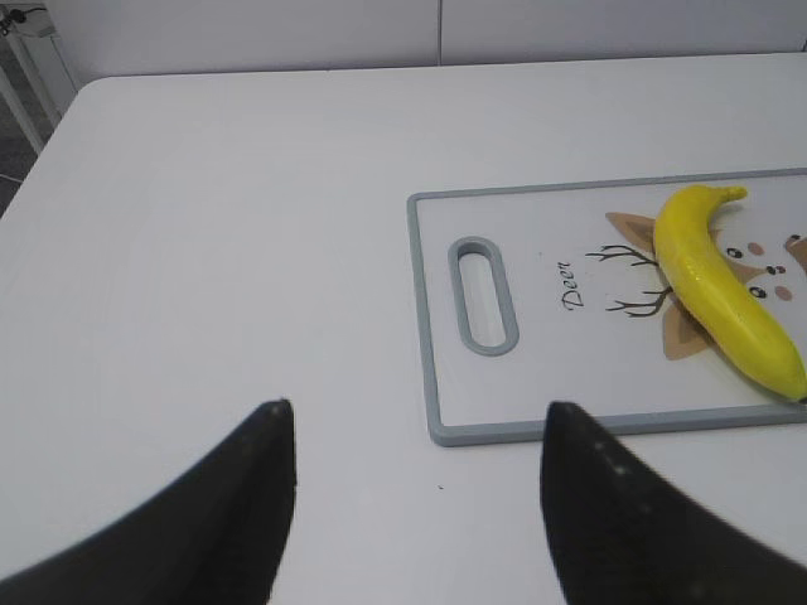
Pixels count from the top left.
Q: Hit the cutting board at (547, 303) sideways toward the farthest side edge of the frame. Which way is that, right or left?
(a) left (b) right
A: a
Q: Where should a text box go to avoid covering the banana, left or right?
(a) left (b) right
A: a
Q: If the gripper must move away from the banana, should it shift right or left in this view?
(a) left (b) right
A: a
